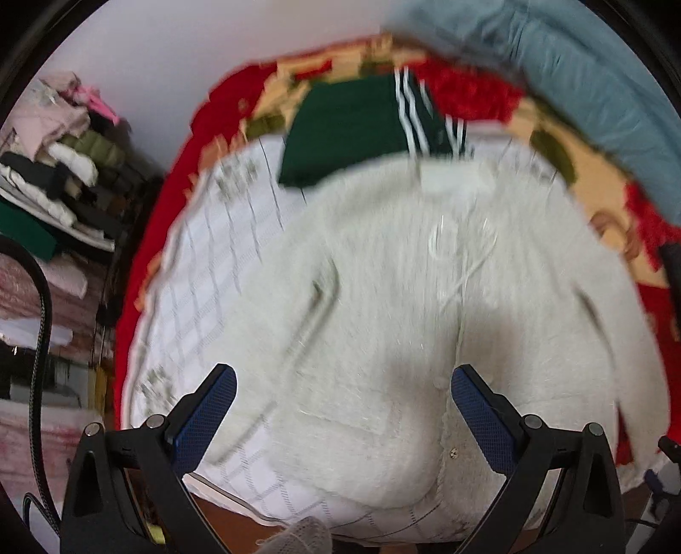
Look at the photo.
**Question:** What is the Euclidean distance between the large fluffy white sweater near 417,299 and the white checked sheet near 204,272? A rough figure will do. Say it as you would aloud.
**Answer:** three hundred ninety-six millimetres

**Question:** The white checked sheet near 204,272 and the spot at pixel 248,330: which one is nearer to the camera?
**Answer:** the spot at pixel 248,330

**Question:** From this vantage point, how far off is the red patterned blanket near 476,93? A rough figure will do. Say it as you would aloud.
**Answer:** four hundred forty-two millimetres

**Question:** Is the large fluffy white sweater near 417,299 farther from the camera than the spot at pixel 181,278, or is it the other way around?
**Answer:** the spot at pixel 181,278

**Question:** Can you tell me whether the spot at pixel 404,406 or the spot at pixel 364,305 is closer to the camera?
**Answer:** the spot at pixel 404,406

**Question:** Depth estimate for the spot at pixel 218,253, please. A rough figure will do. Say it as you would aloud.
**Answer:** four hundred sixty-nine millimetres

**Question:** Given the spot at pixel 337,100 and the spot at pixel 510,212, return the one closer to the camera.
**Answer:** the spot at pixel 510,212

